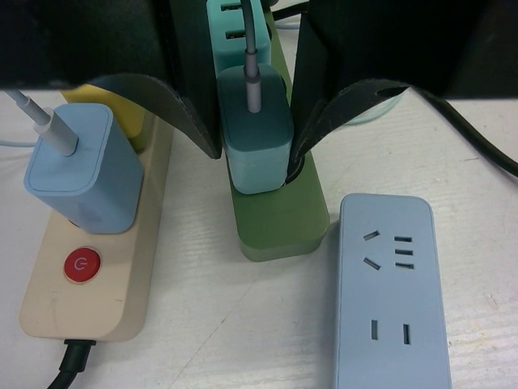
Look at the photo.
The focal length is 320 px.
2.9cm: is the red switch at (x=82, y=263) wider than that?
no

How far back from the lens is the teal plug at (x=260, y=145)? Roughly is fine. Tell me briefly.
Estimated at 12cm.

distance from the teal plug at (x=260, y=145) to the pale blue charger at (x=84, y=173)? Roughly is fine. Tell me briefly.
Roughly 7cm.

